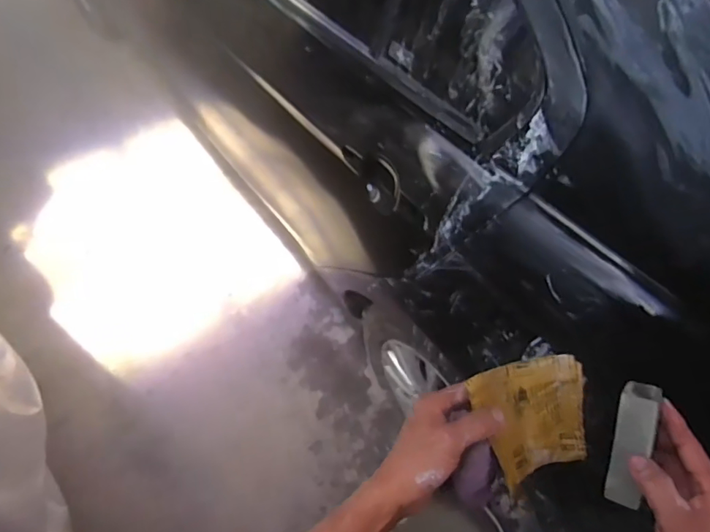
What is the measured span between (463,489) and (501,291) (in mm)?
369

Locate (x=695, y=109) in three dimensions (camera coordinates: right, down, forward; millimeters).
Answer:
(378, -173, 560)

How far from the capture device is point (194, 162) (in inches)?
85.28

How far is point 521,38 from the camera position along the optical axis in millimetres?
671

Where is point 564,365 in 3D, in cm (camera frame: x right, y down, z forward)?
(22.0, 10.4, 54.1)

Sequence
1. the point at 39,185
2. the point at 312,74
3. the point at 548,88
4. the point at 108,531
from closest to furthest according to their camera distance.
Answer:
the point at 548,88
the point at 312,74
the point at 108,531
the point at 39,185

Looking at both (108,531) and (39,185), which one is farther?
(39,185)

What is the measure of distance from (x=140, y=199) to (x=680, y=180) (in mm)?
1905

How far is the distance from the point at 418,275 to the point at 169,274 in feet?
4.090

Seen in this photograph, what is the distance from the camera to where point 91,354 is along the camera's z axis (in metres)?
1.664

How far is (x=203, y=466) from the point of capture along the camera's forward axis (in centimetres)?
149.2

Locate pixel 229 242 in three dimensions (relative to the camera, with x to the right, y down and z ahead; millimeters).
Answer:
(-455, -84, 1976)

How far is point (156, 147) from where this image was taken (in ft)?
7.223

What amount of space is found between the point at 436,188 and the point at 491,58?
20.7 centimetres

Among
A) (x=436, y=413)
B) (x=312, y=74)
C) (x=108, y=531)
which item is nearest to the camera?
(x=436, y=413)

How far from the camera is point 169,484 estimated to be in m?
1.454

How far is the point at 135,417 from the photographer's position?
5.144 ft

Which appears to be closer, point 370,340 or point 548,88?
point 548,88

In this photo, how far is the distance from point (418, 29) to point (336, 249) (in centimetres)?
62.2

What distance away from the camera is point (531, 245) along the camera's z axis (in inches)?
28.49

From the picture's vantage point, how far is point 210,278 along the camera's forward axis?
6.176 feet

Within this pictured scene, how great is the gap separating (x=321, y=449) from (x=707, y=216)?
1.239 meters

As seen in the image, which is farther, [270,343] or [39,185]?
[39,185]
